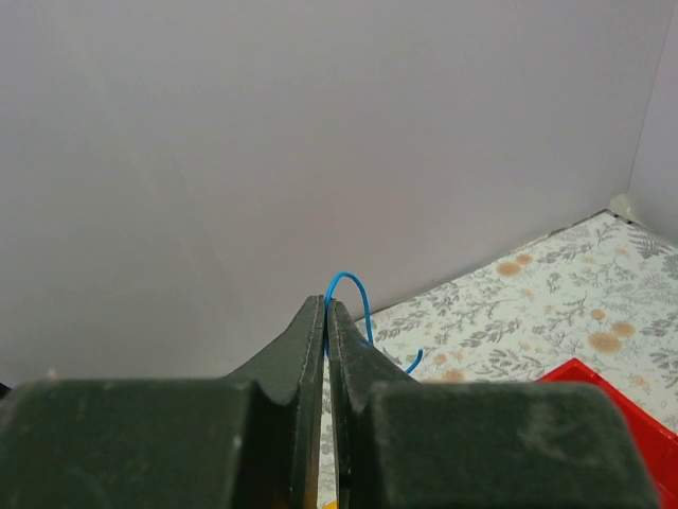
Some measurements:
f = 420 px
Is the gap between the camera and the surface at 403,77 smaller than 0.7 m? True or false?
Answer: True.
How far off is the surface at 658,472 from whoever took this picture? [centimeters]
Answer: 44.0 cm.
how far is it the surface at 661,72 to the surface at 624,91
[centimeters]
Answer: 7.0 cm.
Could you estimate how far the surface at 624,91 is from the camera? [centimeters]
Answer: 68.6 cm.
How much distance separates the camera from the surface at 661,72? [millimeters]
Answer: 688 mm.
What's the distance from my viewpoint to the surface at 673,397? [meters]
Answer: 0.516 m.
